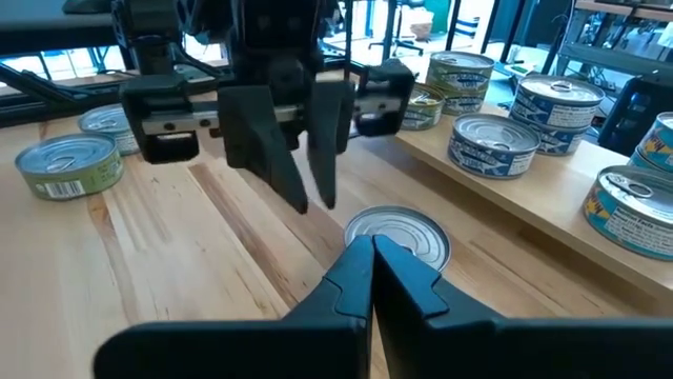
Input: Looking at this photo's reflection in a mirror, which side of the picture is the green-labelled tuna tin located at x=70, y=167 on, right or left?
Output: right
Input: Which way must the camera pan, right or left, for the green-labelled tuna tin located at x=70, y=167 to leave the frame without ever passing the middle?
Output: right
